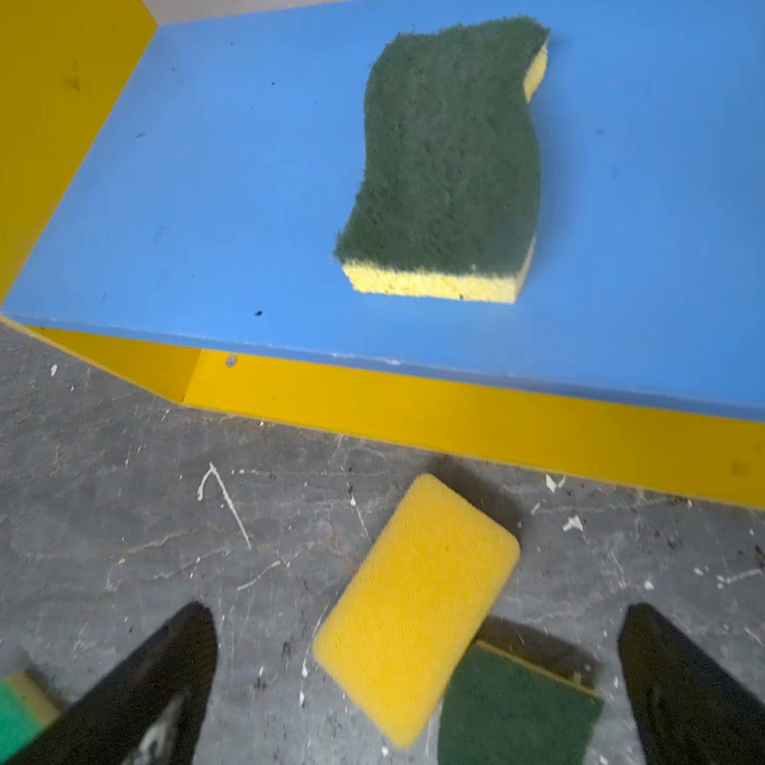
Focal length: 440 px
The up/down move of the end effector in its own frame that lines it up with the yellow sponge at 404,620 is 13.3 centimeters down.
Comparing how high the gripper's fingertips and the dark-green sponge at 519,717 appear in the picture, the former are higher.
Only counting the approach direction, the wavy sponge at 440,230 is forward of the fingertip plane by 9.5 centimeters.
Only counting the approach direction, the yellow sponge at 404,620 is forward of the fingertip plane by 9.5 centimeters.
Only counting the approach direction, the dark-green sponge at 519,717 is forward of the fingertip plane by 5.8 centimeters.
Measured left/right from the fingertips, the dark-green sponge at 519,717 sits 5.1 centimeters right.
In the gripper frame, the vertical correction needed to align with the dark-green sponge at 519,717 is 14.8 centimeters down.
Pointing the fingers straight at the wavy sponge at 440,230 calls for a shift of 0.9 centimeters right and 5.9 centimeters up.
